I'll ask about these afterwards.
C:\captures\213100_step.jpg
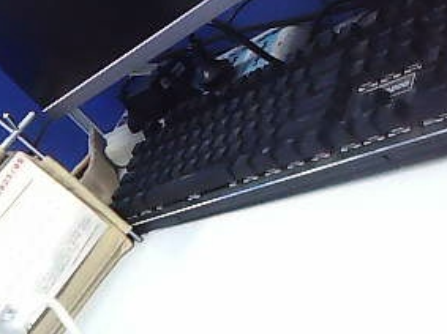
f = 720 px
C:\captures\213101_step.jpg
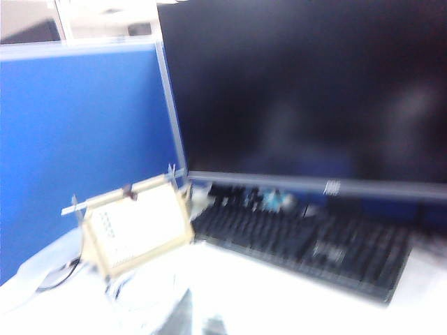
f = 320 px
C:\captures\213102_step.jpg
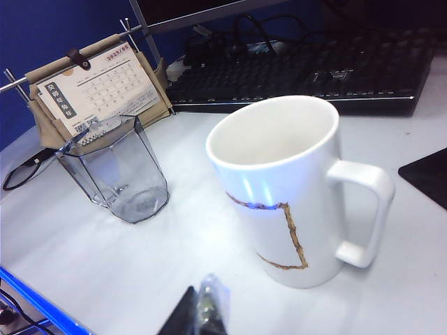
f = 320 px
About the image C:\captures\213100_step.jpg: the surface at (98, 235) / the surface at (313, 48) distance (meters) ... 0.26
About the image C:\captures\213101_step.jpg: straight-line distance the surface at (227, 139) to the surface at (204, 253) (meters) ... 0.24
